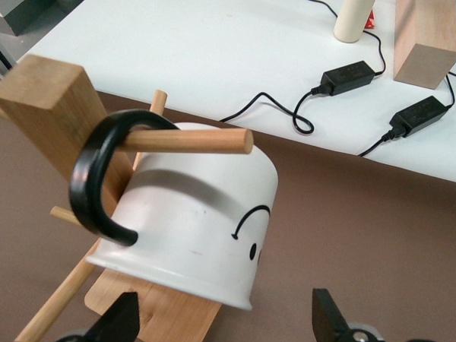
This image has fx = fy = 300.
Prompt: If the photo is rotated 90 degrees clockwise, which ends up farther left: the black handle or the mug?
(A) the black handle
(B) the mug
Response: B

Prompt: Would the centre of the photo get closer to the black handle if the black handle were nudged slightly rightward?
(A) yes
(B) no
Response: A

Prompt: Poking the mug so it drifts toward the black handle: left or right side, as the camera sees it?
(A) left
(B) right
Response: B

